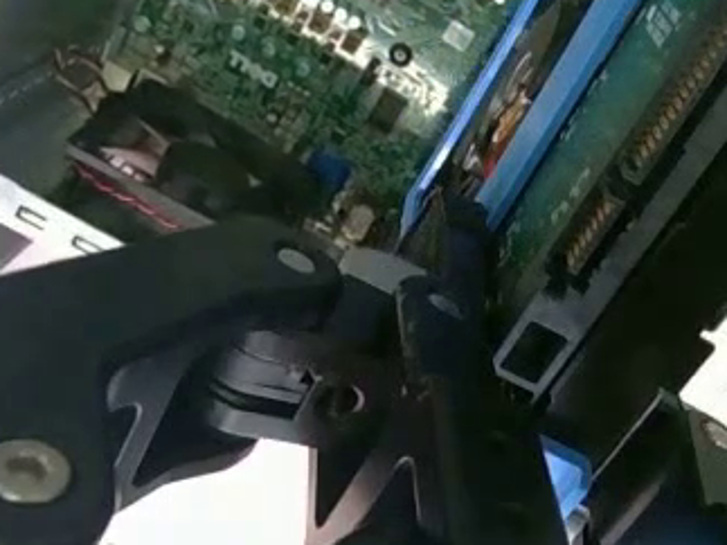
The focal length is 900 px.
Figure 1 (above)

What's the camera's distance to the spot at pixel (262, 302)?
10.3cm
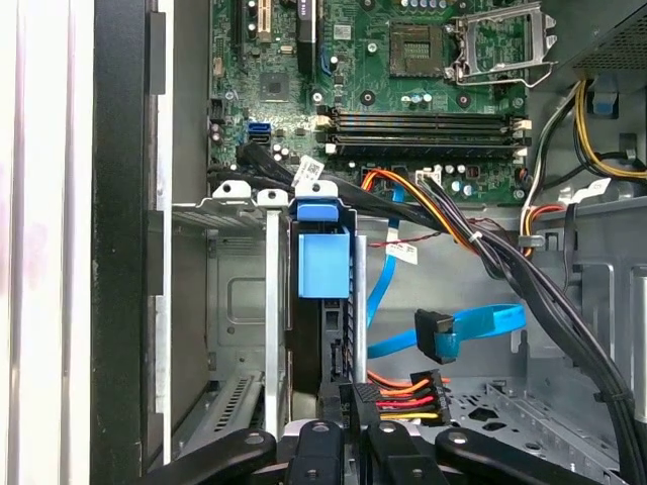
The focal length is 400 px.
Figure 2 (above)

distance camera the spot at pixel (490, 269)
25.3cm
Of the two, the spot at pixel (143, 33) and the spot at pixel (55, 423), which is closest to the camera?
the spot at pixel (143, 33)
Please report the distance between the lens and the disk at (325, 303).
16.8cm
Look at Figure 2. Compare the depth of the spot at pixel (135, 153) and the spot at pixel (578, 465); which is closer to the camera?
the spot at pixel (135, 153)
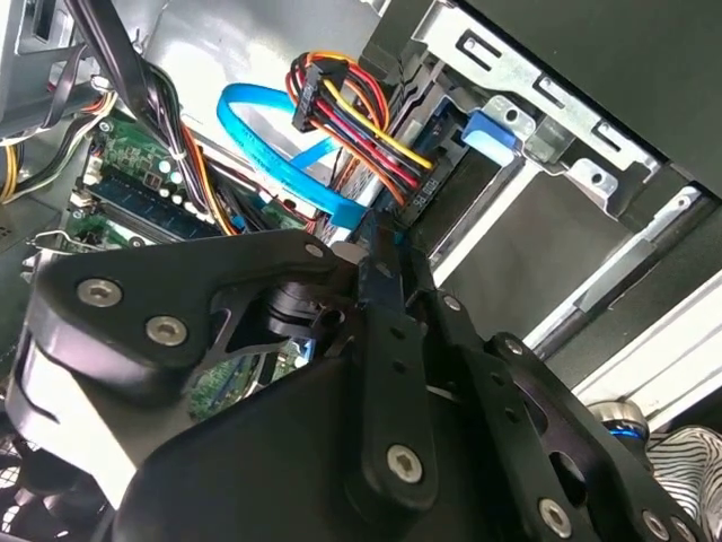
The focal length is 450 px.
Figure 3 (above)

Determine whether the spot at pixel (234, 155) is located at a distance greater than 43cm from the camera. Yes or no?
no
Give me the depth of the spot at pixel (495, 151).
13.6cm
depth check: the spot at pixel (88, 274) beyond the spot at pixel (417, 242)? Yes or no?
no
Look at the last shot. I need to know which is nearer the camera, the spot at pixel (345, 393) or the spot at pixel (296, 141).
the spot at pixel (345, 393)
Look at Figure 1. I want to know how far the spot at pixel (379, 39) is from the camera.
45.7cm
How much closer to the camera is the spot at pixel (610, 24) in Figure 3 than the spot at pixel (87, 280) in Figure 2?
20.8cm
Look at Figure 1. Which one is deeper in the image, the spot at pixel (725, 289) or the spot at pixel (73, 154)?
the spot at pixel (73, 154)
